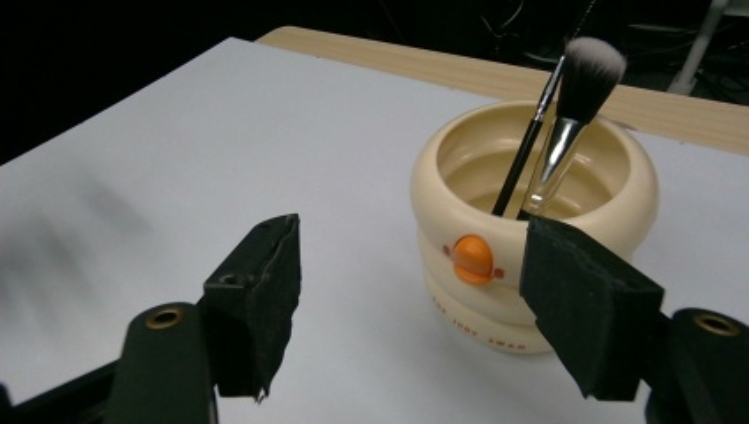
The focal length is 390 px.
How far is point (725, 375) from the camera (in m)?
0.053
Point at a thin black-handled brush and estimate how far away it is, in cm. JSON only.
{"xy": [525, 151], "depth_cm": 19.1}
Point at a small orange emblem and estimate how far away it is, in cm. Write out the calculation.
Pixel: (472, 258)
Opposite edges: (467, 234), (478, 285)
Apparent span = √((478 − 467)² + (285 − 234)²) = 52 px
True span ≈ 2.1 cm
Depth = focal length × true span / apparent span = 390 × 2.1 / 52 = 15.8 cm
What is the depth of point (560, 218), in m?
0.212
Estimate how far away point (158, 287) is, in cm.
28.9
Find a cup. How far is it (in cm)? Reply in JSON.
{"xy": [497, 242], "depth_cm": 14.3}
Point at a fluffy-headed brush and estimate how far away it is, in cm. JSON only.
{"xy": [574, 98], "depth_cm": 16.6}
